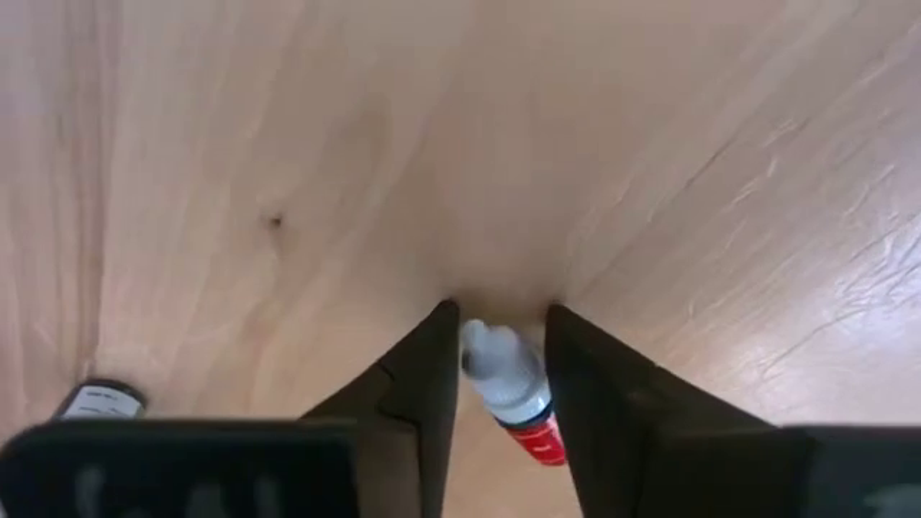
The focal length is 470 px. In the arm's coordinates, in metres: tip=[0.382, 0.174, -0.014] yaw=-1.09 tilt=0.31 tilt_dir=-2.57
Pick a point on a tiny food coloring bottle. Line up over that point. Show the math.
Tiny food coloring bottle: at (507, 387)
Where the gripper would land: (507, 340)
Error right in the image ≈ -0.001 m
Error up in the image ≈ 0.000 m
Image right, in the arm's axes = (cos(yaw), sin(yaw)) = (cos(-1.09), sin(-1.09)) = (0.462, -0.887)
Image up, in the arm's axes = (-sin(yaw), cos(yaw)) = (0.887, 0.462)
Move = error right × image right + error up × image up = -0.001 × (0.462, -0.887) + 0.000 × (0.887, 0.462) = (0.000, 0.001) m
Target = tip + move = (0.382, 0.174) + (0.000, 0.001) = (0.382, 0.175) m
Distance to move = √(0.000² + 0.001²) = 0.001 m
Lined up to begin with (within 0.02 m)? 0.001 < 0.02, so yes
